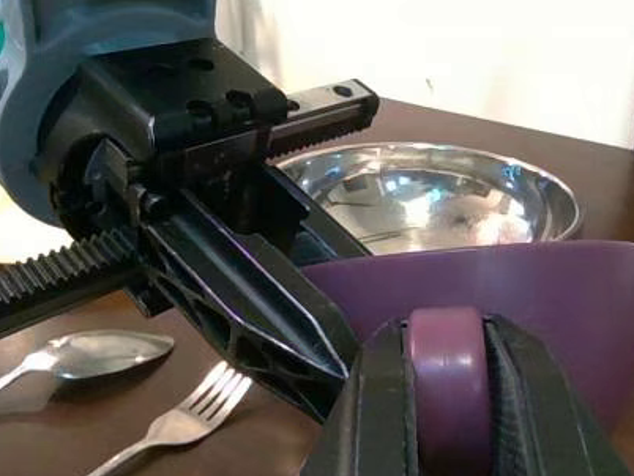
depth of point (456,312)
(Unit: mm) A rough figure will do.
Around 96 mm
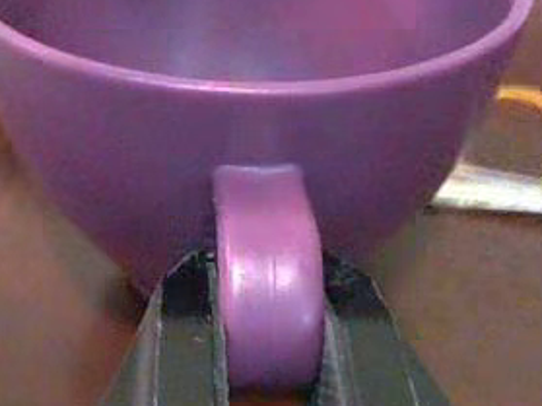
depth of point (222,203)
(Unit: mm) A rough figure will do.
Around 99 mm
